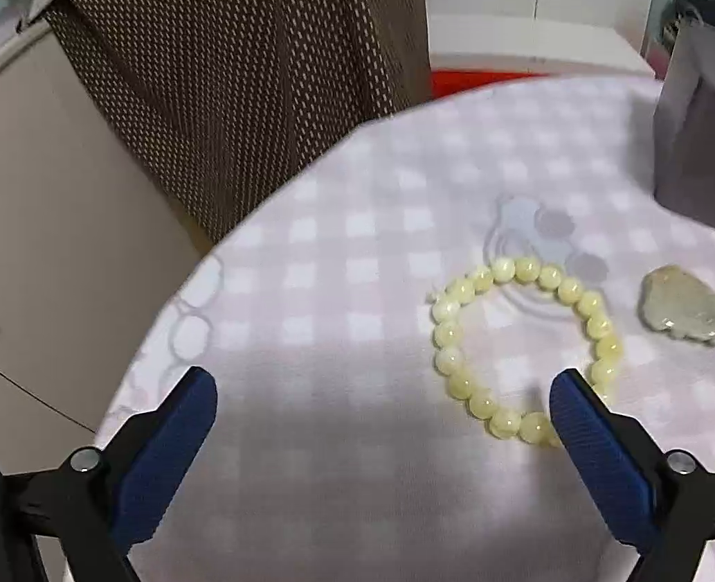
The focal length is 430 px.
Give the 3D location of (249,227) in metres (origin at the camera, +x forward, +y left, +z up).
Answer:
(0.182, 0.048, 0.027)

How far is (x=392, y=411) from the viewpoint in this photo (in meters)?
0.129

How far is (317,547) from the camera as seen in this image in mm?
108

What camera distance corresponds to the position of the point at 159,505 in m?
0.077

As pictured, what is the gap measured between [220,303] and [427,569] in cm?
12.0

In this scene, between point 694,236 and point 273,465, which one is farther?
point 694,236

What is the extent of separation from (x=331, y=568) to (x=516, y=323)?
0.100 metres

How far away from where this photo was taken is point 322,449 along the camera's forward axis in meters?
0.125

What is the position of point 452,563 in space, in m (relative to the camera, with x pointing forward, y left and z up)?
(0.100, -0.025, -0.078)

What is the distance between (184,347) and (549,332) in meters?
0.133

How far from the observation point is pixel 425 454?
12.0 centimetres

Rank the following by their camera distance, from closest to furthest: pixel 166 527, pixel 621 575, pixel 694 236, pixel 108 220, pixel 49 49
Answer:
1. pixel 621 575
2. pixel 166 527
3. pixel 694 236
4. pixel 49 49
5. pixel 108 220

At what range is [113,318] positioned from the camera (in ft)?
2.254

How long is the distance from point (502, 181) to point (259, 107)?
0.460 m

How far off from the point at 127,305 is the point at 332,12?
0.619 m

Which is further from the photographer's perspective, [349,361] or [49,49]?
[49,49]

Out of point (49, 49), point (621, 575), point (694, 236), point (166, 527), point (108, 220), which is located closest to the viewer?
point (621, 575)

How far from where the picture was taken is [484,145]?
0.193 meters

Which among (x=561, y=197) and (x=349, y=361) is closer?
(x=349, y=361)

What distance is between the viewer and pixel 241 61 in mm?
488

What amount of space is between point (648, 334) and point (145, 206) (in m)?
0.837

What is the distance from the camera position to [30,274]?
1.608ft

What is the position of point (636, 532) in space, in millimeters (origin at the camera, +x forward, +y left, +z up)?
(58, -51, -47)
